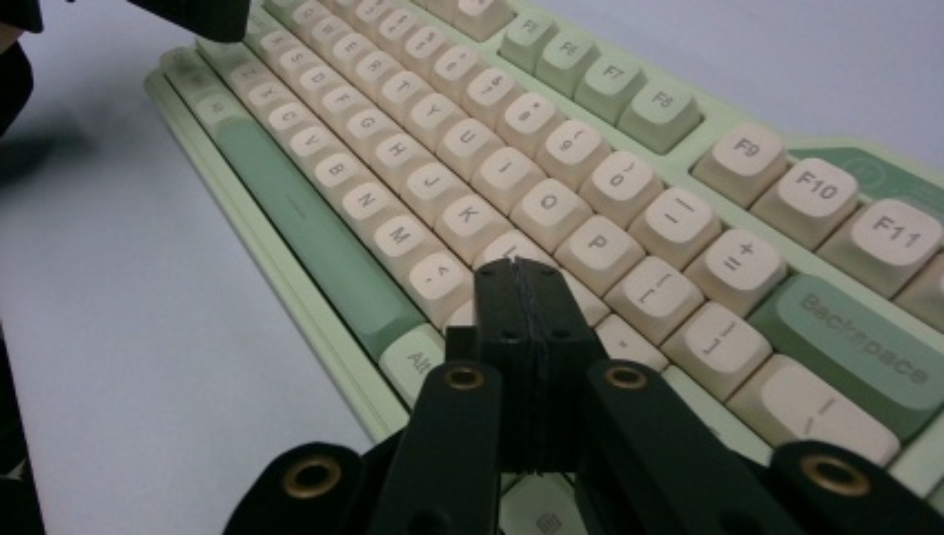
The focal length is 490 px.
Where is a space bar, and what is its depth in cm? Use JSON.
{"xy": [372, 304], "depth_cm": 13.5}
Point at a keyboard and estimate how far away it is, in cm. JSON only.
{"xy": [421, 139], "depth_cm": 16.7}
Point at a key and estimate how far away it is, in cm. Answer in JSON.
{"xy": [880, 248], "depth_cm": 11.0}
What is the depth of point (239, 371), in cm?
16.2
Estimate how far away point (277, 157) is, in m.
0.17
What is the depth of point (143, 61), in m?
0.27
